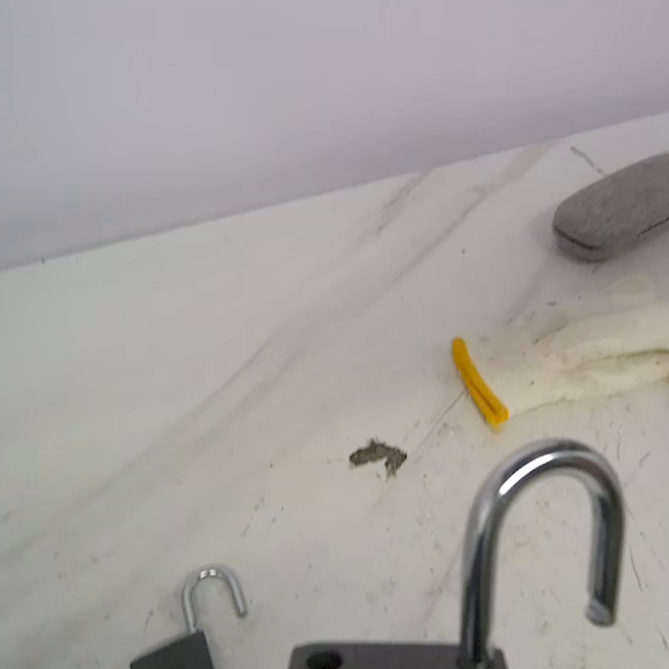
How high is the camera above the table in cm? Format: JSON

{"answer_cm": 27.5}

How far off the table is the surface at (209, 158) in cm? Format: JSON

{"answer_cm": 3.6}

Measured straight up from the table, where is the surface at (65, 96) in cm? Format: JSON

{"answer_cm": 9.7}

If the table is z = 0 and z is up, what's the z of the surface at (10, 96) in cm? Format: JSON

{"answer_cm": 10.3}

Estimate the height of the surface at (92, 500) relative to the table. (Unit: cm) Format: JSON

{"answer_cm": 0.0}

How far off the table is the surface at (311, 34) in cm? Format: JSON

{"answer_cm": 11.2}

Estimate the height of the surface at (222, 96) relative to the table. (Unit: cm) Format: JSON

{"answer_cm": 8.0}

